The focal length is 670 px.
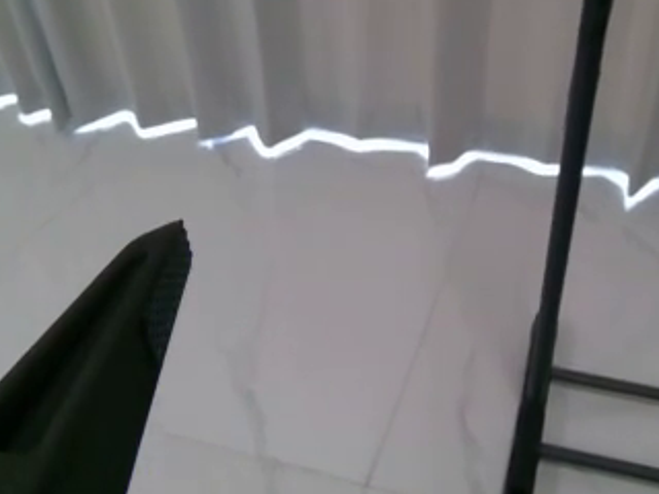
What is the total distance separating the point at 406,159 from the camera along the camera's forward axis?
1495 millimetres

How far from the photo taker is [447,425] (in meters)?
0.941

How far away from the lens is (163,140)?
5.270 ft

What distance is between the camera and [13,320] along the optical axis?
1.178 meters

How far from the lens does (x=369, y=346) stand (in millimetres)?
1069

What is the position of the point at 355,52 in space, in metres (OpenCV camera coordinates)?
(0.060, -0.414, 1.440)

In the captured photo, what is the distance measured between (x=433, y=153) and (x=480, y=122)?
0.406 ft

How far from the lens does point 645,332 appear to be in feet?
3.466

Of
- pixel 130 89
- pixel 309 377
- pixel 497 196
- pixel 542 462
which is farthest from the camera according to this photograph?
pixel 130 89

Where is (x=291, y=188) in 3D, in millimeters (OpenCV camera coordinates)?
(-74, -123, 1428)

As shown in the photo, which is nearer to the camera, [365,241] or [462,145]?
[365,241]

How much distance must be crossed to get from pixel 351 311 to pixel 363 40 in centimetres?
61.5

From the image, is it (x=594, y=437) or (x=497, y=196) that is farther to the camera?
(x=497, y=196)

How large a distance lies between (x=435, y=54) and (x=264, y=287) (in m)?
0.569

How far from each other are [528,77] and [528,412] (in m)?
0.758

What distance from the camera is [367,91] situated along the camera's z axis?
1484 millimetres

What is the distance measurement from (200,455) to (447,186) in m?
0.764

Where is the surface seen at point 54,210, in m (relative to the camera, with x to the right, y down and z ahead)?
(-0.547, -0.072, 1.410)

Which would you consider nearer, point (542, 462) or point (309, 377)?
point (542, 462)

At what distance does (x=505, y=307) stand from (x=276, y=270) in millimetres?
409

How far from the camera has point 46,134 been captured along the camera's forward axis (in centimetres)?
166.1

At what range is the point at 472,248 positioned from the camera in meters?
1.250

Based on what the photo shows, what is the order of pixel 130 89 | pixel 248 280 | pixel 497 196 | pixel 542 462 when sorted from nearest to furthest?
pixel 542 462
pixel 248 280
pixel 497 196
pixel 130 89
